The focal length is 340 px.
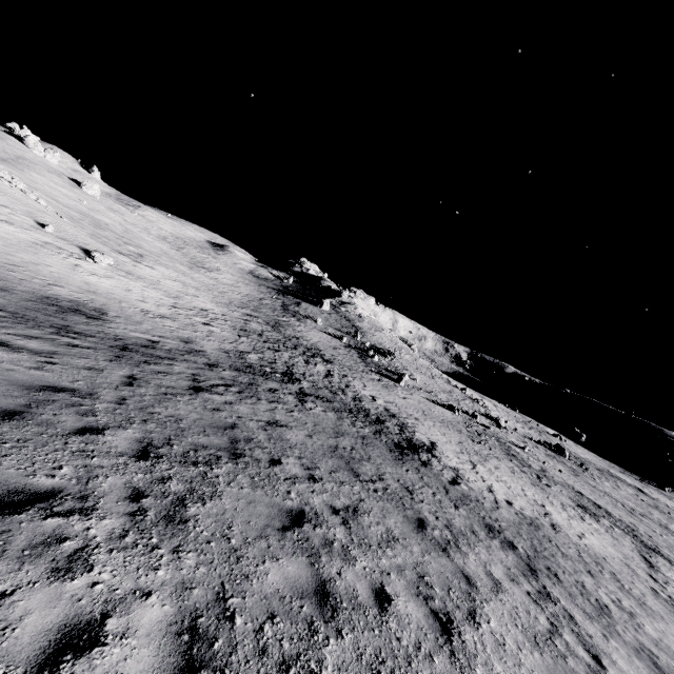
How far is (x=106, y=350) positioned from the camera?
11.9 m

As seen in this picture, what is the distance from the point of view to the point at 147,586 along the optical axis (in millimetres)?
3689

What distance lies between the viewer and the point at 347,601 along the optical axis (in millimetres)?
4867

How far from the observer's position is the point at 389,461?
13.7 meters

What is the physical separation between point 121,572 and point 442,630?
4.73 meters

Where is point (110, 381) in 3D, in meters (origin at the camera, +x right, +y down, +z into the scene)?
(-6.14, 1.21, 9.12)

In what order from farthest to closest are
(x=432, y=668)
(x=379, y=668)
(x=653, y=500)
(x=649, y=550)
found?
(x=653, y=500), (x=649, y=550), (x=432, y=668), (x=379, y=668)

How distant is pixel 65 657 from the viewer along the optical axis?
8.91ft

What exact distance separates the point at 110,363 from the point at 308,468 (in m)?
7.05

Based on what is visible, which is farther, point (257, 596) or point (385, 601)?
point (385, 601)

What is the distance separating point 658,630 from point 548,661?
7.69 meters

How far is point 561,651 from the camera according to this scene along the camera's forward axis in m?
6.33

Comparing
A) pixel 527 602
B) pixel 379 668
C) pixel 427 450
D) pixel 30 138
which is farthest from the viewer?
pixel 30 138

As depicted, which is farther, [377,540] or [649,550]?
[649,550]

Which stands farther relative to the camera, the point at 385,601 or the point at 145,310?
the point at 145,310

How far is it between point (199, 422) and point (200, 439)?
1.11m

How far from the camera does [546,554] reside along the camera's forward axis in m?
11.6

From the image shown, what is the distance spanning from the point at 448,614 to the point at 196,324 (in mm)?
24259

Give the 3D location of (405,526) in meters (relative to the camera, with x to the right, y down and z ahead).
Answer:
(1.72, 4.70, 8.38)

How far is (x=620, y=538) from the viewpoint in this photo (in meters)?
20.4

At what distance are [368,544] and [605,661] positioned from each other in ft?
17.4

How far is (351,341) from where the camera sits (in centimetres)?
6419

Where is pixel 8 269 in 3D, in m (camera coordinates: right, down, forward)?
(-15.61, -3.23, 16.03)
